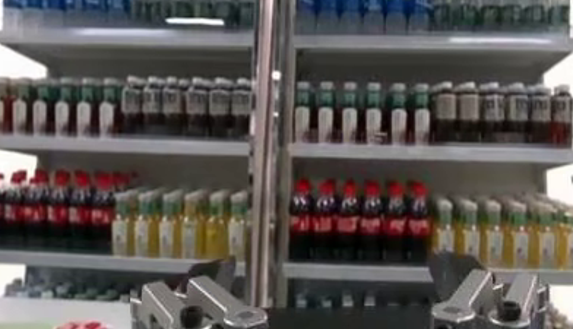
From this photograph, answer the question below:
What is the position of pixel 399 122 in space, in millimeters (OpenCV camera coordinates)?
(339, -126, 1422)

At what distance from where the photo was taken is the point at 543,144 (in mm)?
1394

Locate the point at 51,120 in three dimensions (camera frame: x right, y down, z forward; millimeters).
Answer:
(-739, -139, 1586)

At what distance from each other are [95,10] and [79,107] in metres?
0.32

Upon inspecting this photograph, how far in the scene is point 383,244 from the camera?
4.652 feet

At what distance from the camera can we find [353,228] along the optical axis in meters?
1.42

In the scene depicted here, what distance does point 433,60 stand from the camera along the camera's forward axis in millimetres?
1593

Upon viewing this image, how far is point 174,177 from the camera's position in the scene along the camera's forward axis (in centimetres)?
180.6

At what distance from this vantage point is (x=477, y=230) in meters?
1.37

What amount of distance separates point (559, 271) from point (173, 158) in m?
1.32

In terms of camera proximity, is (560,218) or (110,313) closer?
(110,313)

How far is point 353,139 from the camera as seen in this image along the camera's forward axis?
1.45 metres

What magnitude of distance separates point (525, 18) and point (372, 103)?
21.04 inches

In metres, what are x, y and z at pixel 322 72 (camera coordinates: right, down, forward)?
(0.130, -0.328, 1.722)

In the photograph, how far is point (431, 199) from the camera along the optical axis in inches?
58.23

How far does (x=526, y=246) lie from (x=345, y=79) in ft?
2.68

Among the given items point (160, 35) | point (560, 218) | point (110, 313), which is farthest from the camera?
point (160, 35)

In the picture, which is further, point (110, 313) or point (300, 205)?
point (300, 205)

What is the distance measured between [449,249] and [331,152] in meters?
0.44

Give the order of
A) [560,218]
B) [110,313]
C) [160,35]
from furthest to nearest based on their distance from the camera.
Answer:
[160,35], [560,218], [110,313]

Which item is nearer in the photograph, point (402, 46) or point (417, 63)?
point (402, 46)

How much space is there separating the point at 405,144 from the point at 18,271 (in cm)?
166.3

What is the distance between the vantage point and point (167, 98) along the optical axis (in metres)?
1.52
